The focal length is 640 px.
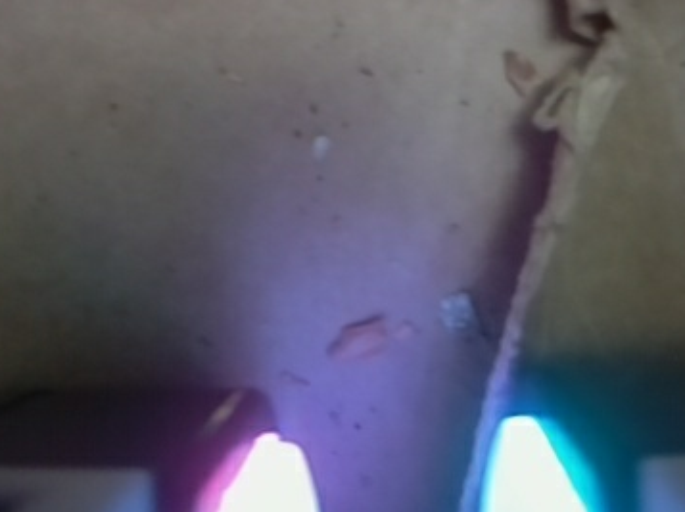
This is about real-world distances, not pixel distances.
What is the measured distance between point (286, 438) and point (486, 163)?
0.04 m

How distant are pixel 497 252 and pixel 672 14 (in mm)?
30

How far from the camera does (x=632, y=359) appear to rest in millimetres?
72

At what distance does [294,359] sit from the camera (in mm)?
66

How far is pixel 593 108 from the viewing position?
0.06 metres

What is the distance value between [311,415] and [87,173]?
3.3 centimetres

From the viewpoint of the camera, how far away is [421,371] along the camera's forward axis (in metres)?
0.07

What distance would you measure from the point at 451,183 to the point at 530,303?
0.02m

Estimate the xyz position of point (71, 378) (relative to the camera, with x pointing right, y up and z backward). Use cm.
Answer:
(-2.6, -1.2, -6.1)

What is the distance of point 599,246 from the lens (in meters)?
0.07

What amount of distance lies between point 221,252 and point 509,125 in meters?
0.03

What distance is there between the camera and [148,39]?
0.05 metres

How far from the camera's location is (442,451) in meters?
0.07

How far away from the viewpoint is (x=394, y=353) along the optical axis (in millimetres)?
68

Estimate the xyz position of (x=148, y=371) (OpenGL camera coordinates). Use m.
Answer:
(-0.019, -0.011, -0.063)

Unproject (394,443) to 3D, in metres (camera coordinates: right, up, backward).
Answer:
(0.006, -0.021, -0.071)

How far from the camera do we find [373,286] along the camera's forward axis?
2.57 inches
